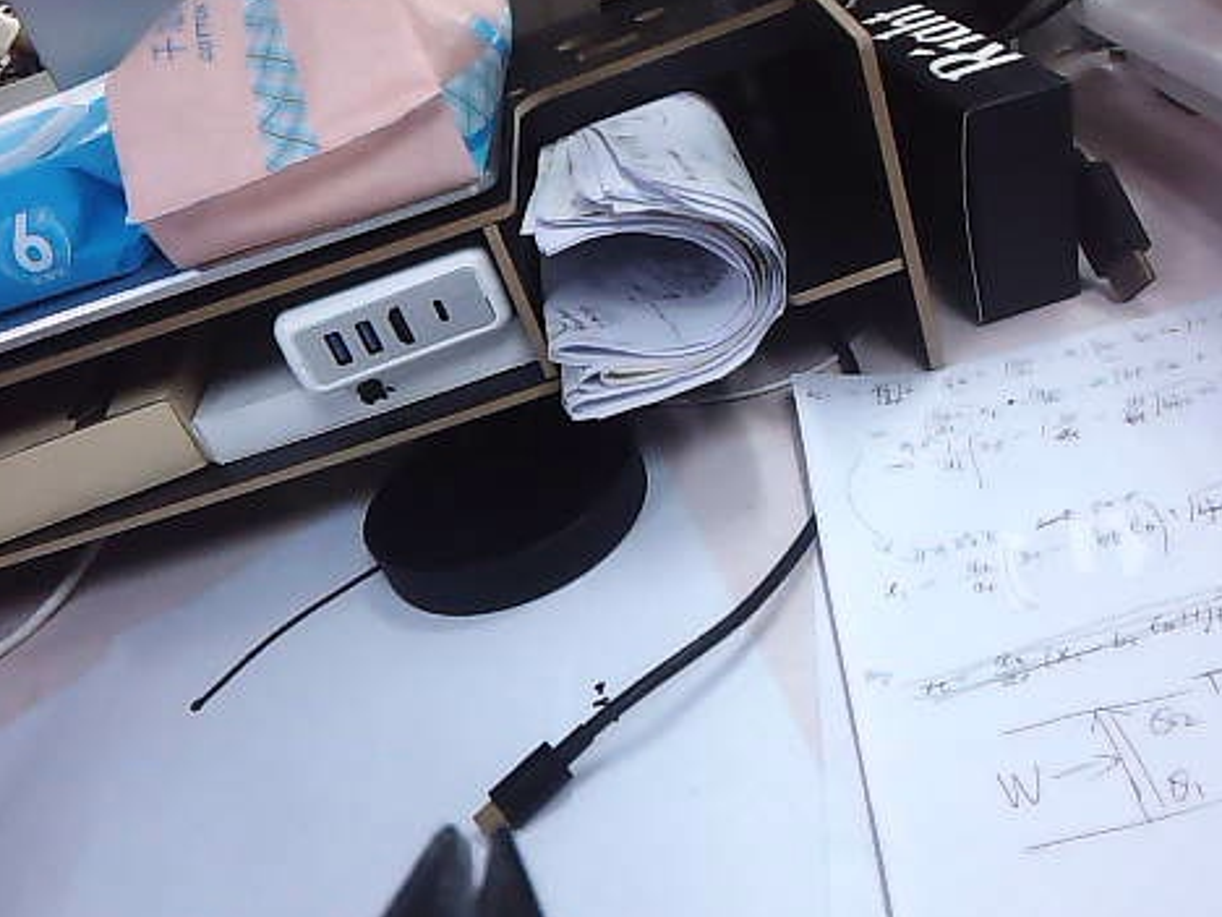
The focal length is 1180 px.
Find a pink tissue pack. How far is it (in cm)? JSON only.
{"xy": [314, 97], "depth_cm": 36.0}
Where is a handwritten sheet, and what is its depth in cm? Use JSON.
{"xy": [1121, 552], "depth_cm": 31.1}
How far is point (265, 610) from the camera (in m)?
0.423
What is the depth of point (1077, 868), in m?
0.242
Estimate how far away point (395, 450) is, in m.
0.489
